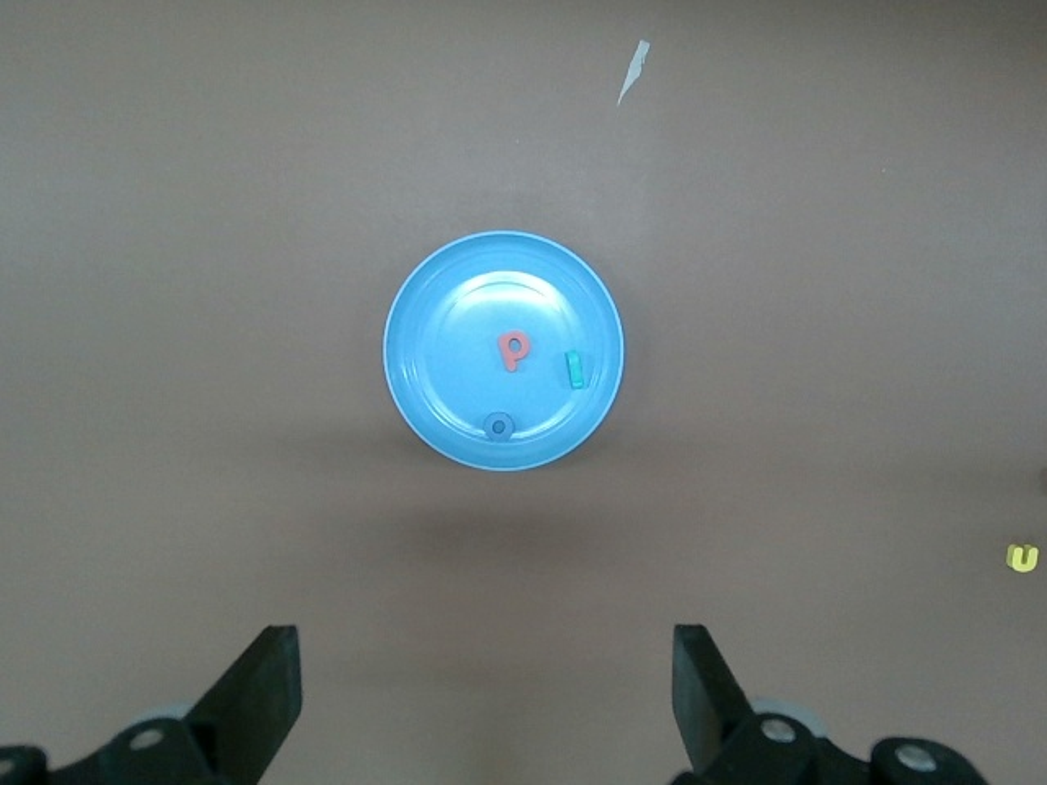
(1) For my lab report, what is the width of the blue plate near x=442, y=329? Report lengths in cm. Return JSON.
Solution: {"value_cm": 20}
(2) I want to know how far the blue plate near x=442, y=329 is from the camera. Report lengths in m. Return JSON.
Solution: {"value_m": 0.54}
